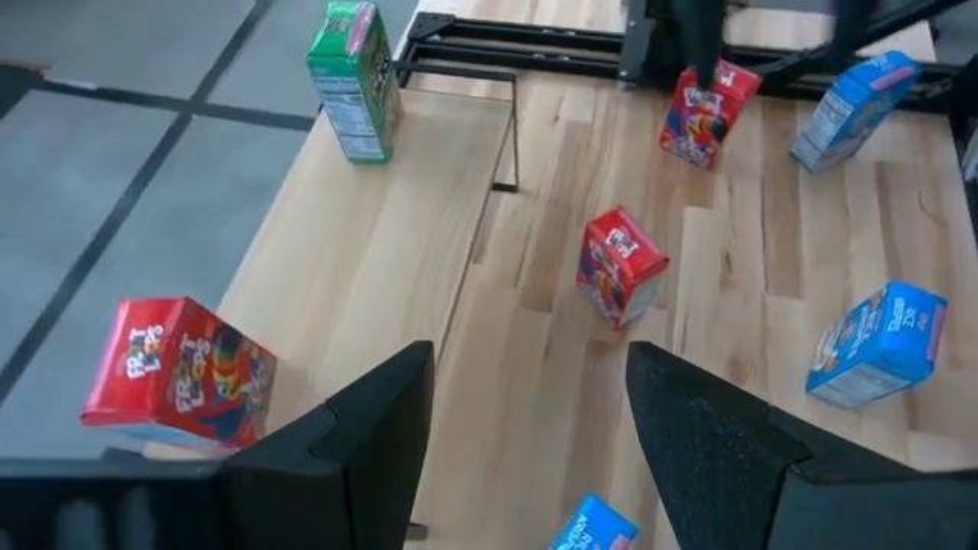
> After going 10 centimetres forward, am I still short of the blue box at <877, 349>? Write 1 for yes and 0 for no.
1
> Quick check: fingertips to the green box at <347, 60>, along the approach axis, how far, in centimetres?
31 centimetres.
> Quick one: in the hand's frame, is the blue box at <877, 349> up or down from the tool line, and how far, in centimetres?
13 centimetres down.
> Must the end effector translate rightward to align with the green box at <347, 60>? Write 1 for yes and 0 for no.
0
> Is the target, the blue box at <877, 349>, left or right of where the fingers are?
Right.
